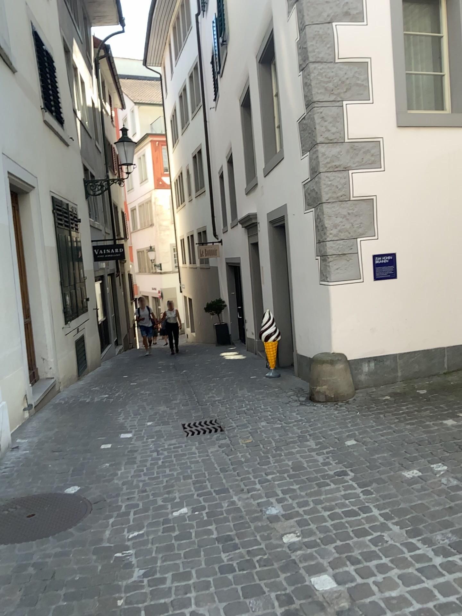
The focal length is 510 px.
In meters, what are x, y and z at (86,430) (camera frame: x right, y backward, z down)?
(-1.40, -4.95, 1.20)

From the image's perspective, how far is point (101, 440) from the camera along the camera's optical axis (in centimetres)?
464

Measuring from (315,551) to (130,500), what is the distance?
1353mm

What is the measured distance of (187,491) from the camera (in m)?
3.44

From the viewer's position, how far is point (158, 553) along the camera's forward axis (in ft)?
8.78

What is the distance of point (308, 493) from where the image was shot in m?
3.21

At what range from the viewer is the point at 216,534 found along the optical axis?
9.23ft

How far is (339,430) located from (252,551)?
1909 mm

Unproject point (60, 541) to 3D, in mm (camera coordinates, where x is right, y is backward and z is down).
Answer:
(-963, -2881, 1319)

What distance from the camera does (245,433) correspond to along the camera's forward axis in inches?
180

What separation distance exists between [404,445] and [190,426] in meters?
1.99

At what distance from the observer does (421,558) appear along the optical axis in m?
2.39

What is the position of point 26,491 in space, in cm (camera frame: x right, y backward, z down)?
(-145, -362, 130)

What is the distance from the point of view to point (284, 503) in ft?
10.2

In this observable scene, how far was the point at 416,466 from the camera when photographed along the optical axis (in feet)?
11.2
